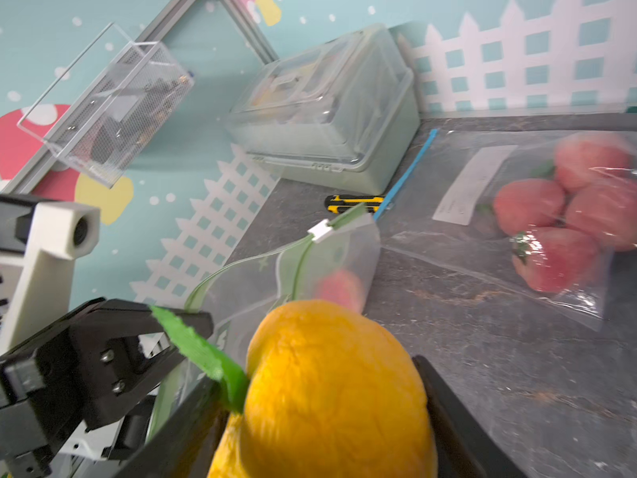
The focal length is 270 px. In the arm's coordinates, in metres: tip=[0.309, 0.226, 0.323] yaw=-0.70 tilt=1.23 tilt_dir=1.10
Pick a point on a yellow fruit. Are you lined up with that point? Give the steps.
Yellow fruit: pixel (335, 417)
Spot straight below the gripper: (319, 384)
Gap right in the picture ~ 0.019 m
Gap up in the picture ~ -0.013 m
Picture right, in the arm's axes = (cos(yaw), sin(yaw)) = (cos(-0.70), sin(-0.70)) = (0.765, -0.644)
Picture up, in the arm's axes = (-sin(yaw), cos(yaw)) = (0.644, 0.765)
Move = gap right * picture right + gap up * picture up = 0.019 * (0.765, -0.644) + (-0.013) * (0.644, 0.765) = (0.006, -0.022) m
New position = tip + move = (0.309, 0.226) + (0.006, -0.022) = (0.315, 0.204) m
Length of the move = sqrt(0.006**2 + (-0.022)**2) = 0.023 m
Lined up (within 0.02 m)? 0.023 >= 0.02, so no
